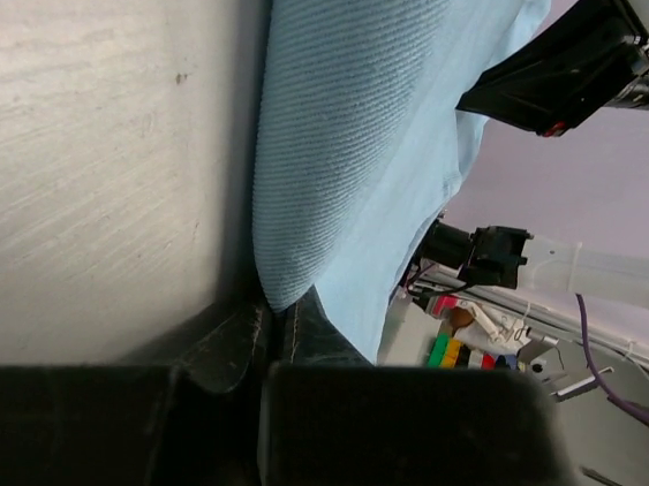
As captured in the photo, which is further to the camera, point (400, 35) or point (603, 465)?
point (603, 465)

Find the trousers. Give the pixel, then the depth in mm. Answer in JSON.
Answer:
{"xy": [369, 121], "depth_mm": 97}

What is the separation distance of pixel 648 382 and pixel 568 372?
0.171 meters

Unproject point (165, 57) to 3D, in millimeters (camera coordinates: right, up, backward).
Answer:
(-26, 30, -71)

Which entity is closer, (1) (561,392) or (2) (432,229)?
(2) (432,229)

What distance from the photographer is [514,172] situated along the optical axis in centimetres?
90.5

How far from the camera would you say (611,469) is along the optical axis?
10.369ft

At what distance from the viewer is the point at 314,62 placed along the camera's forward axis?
89 millimetres

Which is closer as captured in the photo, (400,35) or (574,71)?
(400,35)

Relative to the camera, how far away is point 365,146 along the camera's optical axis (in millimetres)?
101

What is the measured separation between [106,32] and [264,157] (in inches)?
1.91

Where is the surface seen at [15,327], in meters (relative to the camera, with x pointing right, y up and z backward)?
(-0.045, -0.012, -0.063)

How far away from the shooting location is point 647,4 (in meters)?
0.324

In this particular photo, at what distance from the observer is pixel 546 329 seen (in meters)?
1.014

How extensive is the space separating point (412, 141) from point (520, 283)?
1.604ft

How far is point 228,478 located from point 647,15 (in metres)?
0.405

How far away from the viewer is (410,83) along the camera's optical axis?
0.097 metres

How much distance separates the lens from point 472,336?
2054mm
